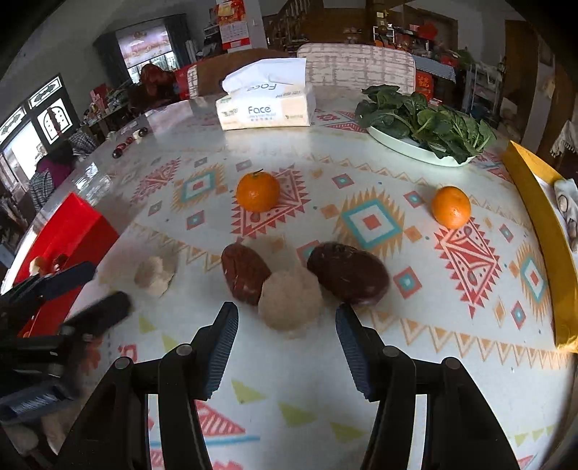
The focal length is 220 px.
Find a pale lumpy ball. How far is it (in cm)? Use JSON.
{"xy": [291, 300], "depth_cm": 10.4}
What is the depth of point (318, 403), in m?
0.098
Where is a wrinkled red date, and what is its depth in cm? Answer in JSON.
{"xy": [244, 273], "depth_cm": 12.6}
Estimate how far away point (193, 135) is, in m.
0.333
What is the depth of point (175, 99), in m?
2.517
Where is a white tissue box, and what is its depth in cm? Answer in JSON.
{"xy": [266, 105], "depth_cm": 26.0}
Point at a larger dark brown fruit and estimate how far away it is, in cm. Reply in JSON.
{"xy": [349, 273], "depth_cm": 11.5}
